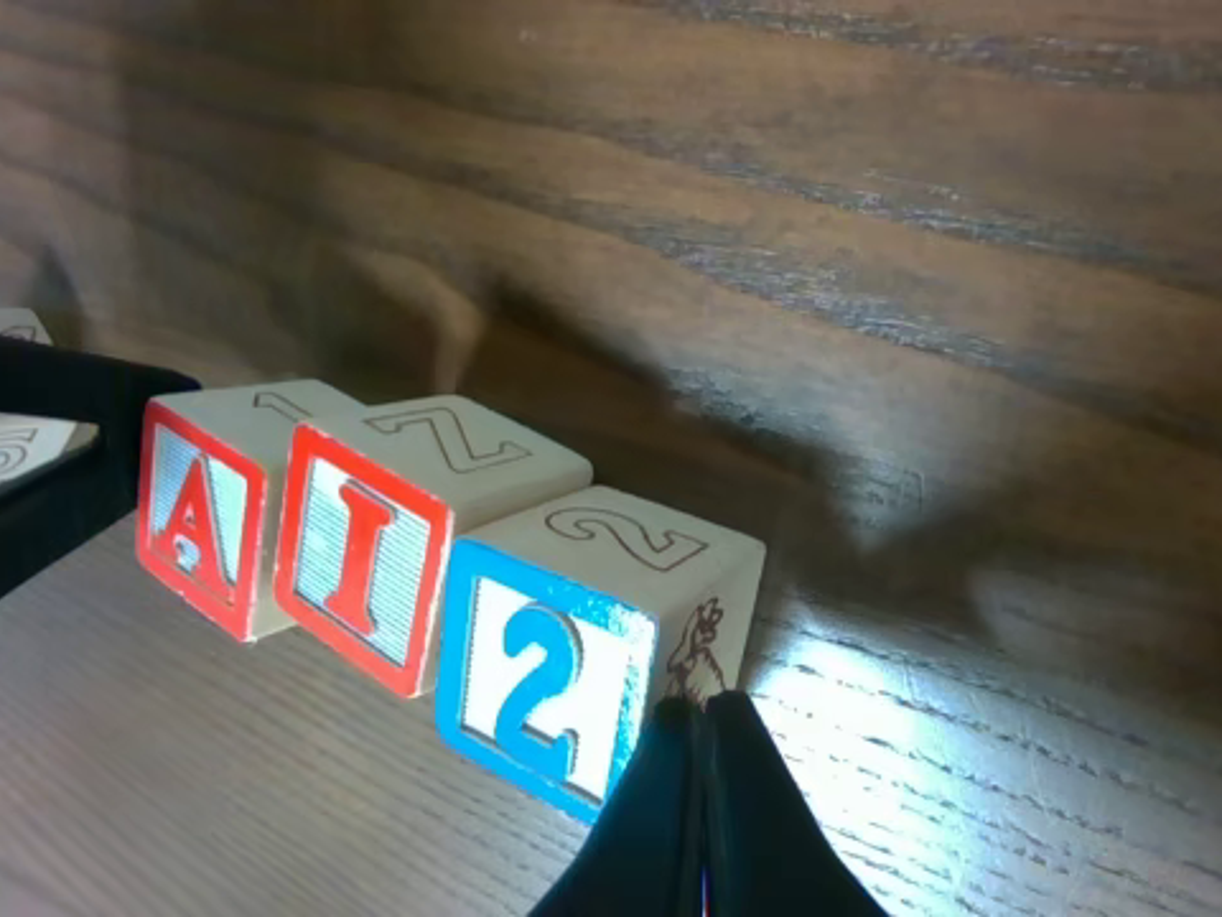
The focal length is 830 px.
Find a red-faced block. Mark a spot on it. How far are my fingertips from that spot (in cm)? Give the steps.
Where the fingertips would meet: pixel (690, 758), depth ≈ 9.5 cm
Red-faced block: pixel (222, 429), depth ≈ 12.0 cm
Forward = object depth − fingertip depth = 12.0 − 9.5 = 2.5 cm
Right of the fingertips ≈ -6.9 cm
Down from the fingertips ≈ -3.9 cm
Distance = √(forward² + right² + down²) = √(2.5² + (-6.9)² + (-3.9)²) = 8.3 cm
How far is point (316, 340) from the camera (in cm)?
14.9
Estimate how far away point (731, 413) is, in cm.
11.3
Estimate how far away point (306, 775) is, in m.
0.174
